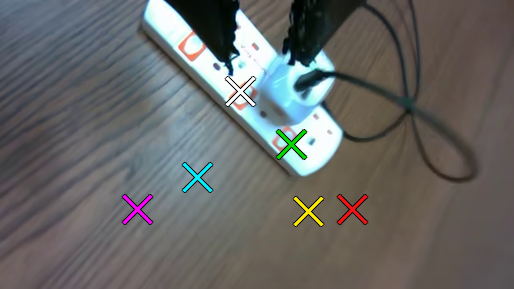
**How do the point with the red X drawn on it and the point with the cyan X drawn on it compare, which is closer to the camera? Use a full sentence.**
Comparing how far the point with the red X drawn on it and the point with the cyan X drawn on it are from the camera, the nearer is the point with the cyan X drawn on it.

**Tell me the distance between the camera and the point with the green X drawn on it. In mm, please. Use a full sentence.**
The camera is separated from the point with the green X drawn on it by 243 millimetres.

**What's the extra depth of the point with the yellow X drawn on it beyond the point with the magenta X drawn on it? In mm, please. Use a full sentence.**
Along the optical axis, the point with the yellow X drawn on it is offset behind the point with the magenta X drawn on it by 79 millimetres.

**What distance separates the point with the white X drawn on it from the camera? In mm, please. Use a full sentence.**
The point with the white X drawn on it lies at roughly 219 millimetres from the camera.

